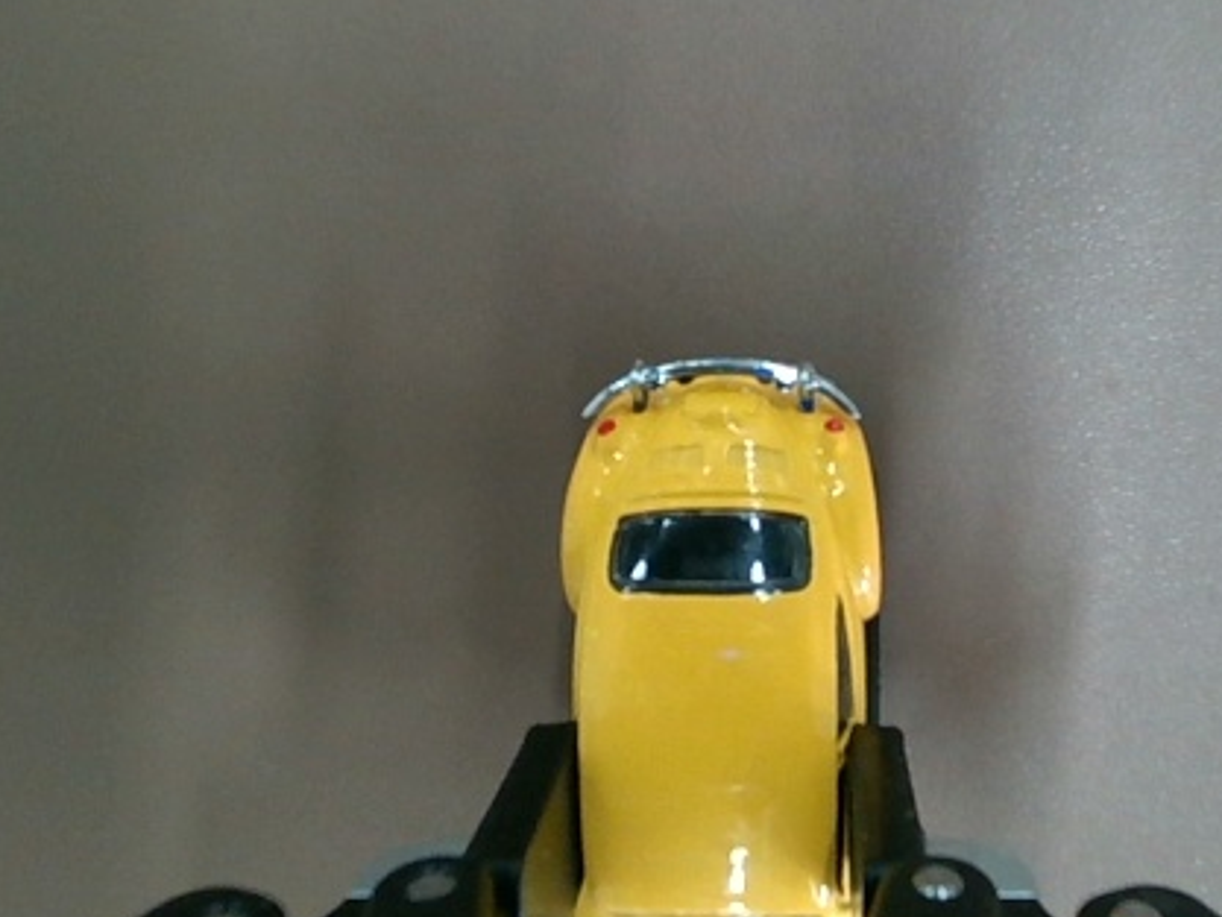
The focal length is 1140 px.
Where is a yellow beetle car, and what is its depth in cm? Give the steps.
Position in the image: (719, 549)
Opposite edges: (575, 703), (865, 703)
Size in the image = 865 - 575 = 290 px
Actual size ~ 3.9 cm
Distance = focal length * actual size / size in the image = 1140 * 3.9 / 290 = 15.3 cm
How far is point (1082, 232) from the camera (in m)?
0.169
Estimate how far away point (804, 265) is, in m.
0.172
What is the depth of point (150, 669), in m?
0.183
